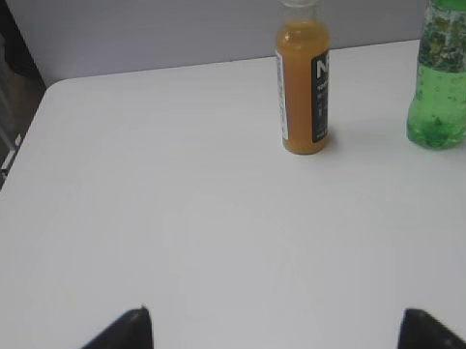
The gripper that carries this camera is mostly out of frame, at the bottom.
How far to go forward till I'm level with the sprite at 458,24? I need it in millimeters.
Answer: 301 millimeters along the approach axis.
Tell me whether the sprite sits left of the fingers.
Answer: nope
The gripper should point straight at the juice bottle at 304,41. How far must it move in each in-plane direction? I need it in millimeters.
Answer: Adjust 29 millimeters to the right and 72 millimeters up.
Looking at the wrist camera feed, what's the up/down separation between the sprite and the gripper's pointing line? I need it in millimeters.
Answer: Offset is 84 millimeters up.
